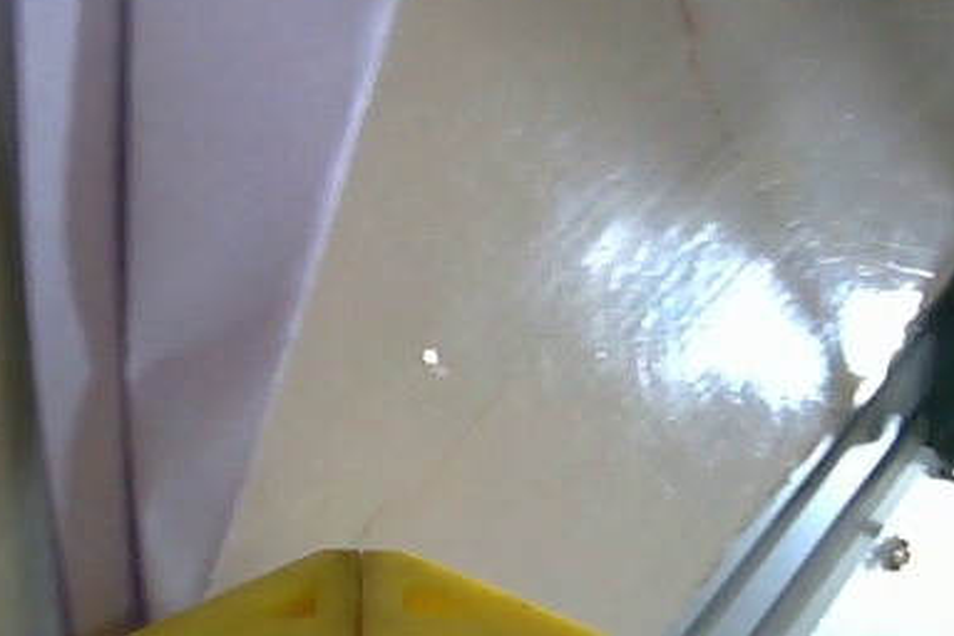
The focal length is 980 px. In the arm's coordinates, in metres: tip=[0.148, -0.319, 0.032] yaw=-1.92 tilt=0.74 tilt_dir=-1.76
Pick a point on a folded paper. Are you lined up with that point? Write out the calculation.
Folded paper: pixel (207, 43)
Where the gripper would land, going straight down: (254, 525)
Offset right in the picture ≈ -0.003 m
Offset up in the picture ≈ 0.052 m
Picture right, in the arm's axes = (cos(yaw), sin(yaw)) = (cos(-1.92), sin(-1.92)) = (-0.342, -0.940)
Picture up, in the arm's axes = (-sin(yaw), cos(yaw)) = (0.940, -0.342)
Move = offset right × picture right + offset up × picture up = -0.003 × (-0.342, -0.940) + 0.052 × (0.940, -0.342) = (0.050, -0.015) m
New position = tip + move = (0.148, -0.319) + (0.050, -0.015) = (0.198, -0.334) m
Length of the move = √(0.050² + (-0.015)²) = 0.052 m
Lined up (within 0.02 m)? 0.052 ≥ 0.02, so no
